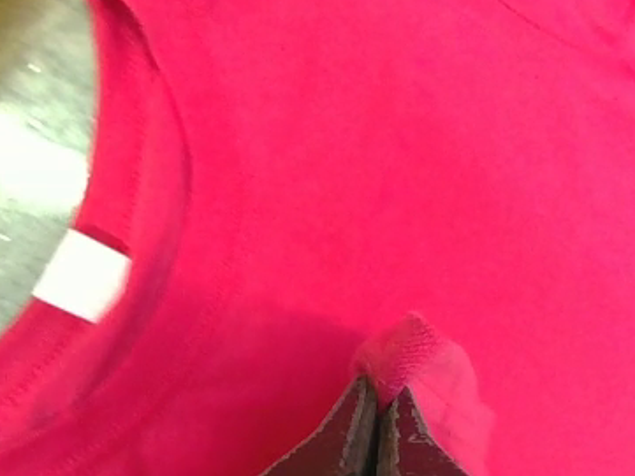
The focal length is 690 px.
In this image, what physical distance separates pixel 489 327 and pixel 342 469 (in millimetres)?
225

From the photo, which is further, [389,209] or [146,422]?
[389,209]

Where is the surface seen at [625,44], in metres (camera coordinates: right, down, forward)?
(0.146, -0.092, 0.321)

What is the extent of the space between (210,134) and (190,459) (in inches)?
4.73

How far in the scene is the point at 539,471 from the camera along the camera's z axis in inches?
12.22

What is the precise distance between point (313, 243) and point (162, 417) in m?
0.09

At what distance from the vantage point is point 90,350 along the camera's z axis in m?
0.24

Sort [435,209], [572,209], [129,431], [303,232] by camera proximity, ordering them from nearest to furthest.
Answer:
[129,431] → [303,232] → [435,209] → [572,209]

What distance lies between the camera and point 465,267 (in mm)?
299

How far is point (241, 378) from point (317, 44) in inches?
5.17

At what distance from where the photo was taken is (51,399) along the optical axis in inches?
9.34

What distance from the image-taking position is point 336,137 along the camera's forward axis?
0.914ft

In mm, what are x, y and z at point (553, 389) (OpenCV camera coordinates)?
(113, 72, 315)

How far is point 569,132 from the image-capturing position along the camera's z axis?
1.037 ft

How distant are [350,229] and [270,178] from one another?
3.8 cm

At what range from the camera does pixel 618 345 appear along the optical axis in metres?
0.33

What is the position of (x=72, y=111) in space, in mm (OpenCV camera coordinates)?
(-82, -42, 254)

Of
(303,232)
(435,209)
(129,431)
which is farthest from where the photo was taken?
(435,209)

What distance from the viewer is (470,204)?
0.30 m

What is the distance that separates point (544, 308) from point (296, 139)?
0.458ft

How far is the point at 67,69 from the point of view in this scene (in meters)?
0.25

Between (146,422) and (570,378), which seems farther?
(570,378)

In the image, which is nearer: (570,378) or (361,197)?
(361,197)
